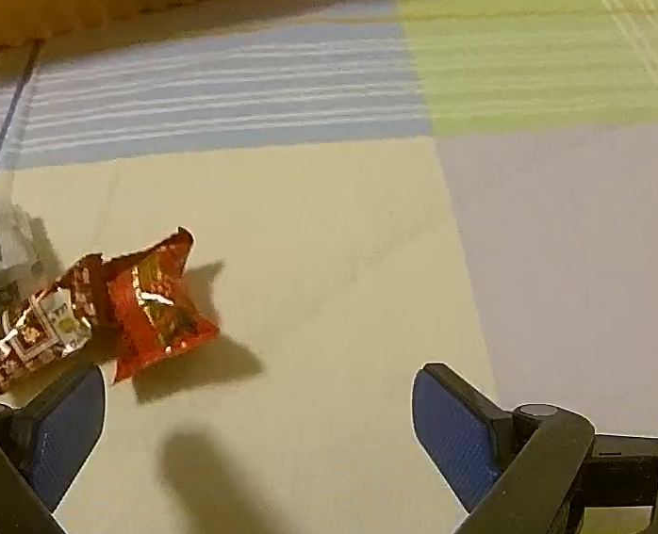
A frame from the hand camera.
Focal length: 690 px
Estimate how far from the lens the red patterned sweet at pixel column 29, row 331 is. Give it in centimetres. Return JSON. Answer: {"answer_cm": 19.3}
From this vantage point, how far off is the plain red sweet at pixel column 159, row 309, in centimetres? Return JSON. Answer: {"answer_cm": 19.2}
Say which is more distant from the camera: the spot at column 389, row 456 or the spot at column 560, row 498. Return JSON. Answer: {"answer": "spot at column 389, row 456"}
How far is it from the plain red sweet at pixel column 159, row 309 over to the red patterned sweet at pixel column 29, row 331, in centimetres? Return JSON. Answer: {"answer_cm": 4.1}
